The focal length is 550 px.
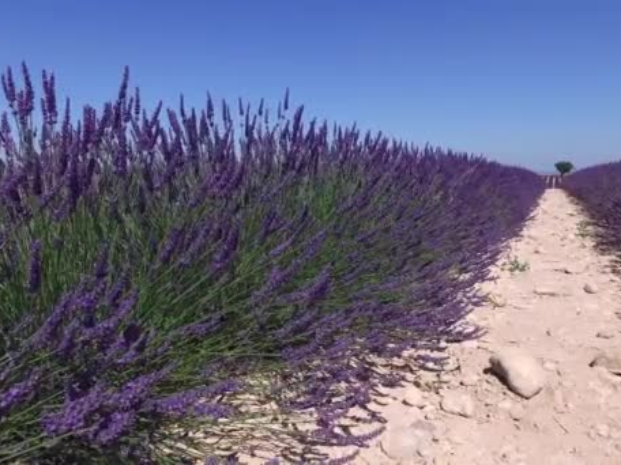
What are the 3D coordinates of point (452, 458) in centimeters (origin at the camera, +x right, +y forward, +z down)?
(48, 185, 76)

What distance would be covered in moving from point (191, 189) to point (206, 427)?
34.8 inches

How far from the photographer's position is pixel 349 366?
2.02 metres

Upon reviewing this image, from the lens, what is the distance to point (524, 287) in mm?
4331

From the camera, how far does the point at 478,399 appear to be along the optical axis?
90.3 inches

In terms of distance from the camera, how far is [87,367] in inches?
47.9

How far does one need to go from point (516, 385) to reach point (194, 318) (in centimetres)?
140

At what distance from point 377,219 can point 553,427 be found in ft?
4.14

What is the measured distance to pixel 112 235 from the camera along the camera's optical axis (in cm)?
168

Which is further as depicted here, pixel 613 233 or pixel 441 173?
pixel 613 233

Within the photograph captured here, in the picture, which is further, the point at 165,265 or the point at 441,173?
the point at 441,173

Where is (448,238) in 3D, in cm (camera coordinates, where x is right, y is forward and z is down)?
(89, 357, 4)

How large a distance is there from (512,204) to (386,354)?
18.7 feet

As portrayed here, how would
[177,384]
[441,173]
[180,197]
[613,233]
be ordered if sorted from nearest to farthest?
[177,384]
[180,197]
[441,173]
[613,233]

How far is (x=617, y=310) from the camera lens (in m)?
3.69

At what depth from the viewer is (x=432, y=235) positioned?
3.26 metres

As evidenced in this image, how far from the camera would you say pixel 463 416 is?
7.08 ft

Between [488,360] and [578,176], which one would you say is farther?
[578,176]

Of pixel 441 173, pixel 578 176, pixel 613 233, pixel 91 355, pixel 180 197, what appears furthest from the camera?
pixel 578 176

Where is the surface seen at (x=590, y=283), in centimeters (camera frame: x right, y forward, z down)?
(223, 439, 41)

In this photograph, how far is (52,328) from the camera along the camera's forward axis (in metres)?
1.01

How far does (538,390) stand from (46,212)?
200cm

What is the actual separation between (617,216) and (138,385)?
7813 mm
